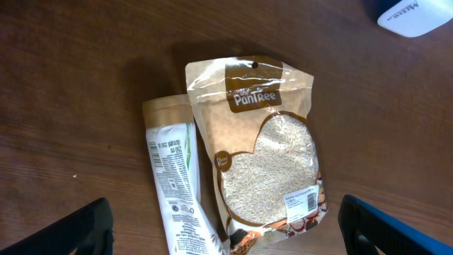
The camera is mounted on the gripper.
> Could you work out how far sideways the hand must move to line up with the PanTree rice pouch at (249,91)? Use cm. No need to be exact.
Right 3 cm.
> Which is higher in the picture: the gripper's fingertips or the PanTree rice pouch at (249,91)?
The PanTree rice pouch at (249,91).
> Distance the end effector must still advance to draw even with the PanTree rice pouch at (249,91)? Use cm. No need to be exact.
19 cm.
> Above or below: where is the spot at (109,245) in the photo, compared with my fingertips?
Below.
